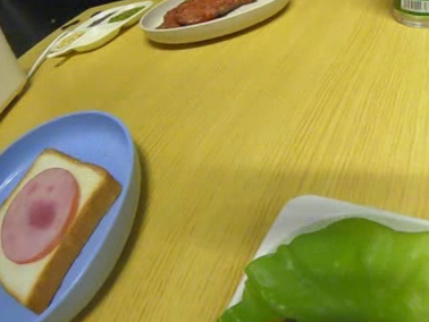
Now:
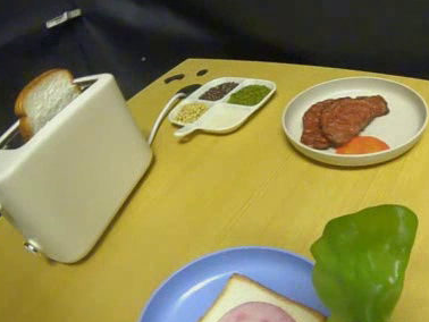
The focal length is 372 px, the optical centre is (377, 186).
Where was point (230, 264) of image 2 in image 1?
[45, 141]
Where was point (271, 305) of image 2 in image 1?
[61, 169]
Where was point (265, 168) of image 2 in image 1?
[118, 65]
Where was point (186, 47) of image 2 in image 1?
out of view
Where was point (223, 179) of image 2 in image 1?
[79, 83]
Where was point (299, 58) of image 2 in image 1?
out of view
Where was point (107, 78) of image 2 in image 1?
out of view
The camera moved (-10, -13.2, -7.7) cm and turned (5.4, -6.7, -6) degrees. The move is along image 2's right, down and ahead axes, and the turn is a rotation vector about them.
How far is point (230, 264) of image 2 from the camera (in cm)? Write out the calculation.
In image 1: (45, 141)
Lens distortion: too large to triangulate
Depth by eye ≈ 32.2 cm
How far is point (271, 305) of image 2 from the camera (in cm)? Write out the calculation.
In image 1: (61, 169)
Lens distortion: too large to triangulate
Depth by eye ≈ 28.3 cm
